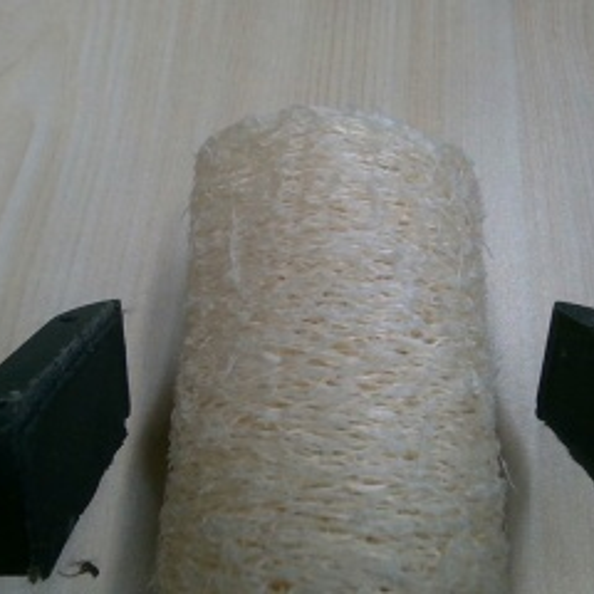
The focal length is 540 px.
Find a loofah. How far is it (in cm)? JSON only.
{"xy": [335, 491], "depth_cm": 6.1}
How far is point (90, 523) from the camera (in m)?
0.10
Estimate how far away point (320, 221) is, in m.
0.07
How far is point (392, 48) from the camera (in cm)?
14.6
